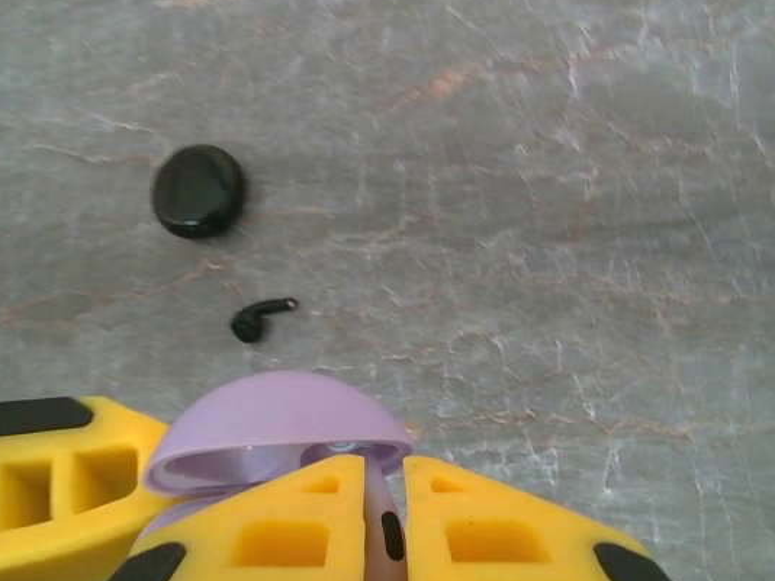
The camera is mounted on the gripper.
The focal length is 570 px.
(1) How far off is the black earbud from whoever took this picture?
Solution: about 26.9 cm
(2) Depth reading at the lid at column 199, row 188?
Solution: about 27.9 cm
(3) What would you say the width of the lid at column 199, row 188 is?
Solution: about 4.6 cm
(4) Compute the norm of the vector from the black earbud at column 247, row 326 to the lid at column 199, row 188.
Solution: about 7.3 cm
